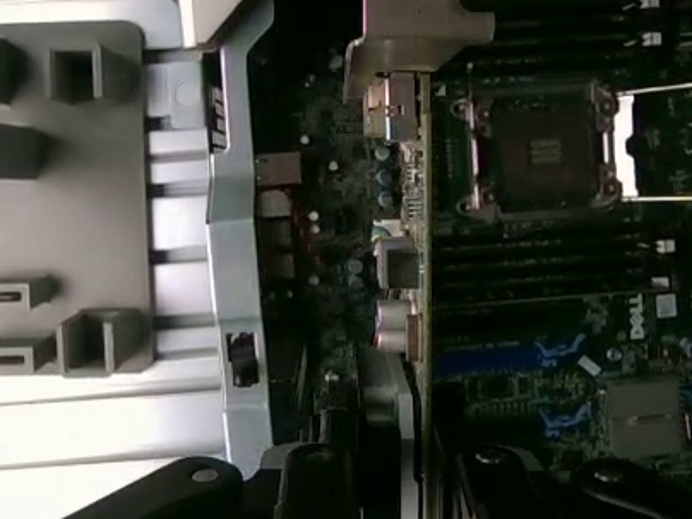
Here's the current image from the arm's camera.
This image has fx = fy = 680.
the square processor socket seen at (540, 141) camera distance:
38.3 cm
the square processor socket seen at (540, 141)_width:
8.1 cm
